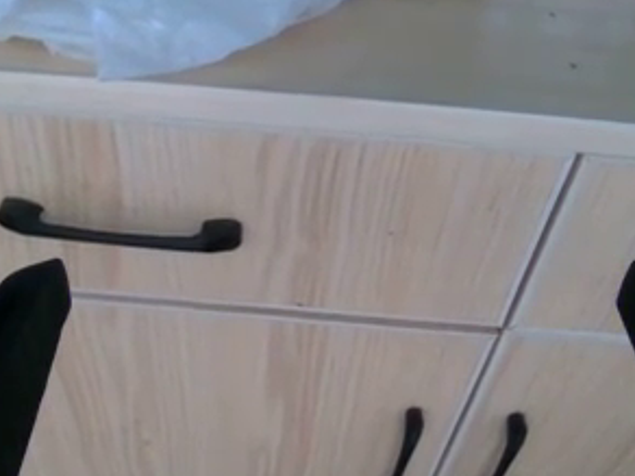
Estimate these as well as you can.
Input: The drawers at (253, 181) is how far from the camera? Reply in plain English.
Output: Depth: 368 millimetres.
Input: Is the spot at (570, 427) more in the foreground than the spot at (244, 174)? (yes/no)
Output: No.
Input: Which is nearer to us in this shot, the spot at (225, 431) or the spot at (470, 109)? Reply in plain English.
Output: The spot at (470, 109) is nearer the lens.
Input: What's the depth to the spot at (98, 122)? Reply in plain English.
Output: 348 millimetres, roughly.
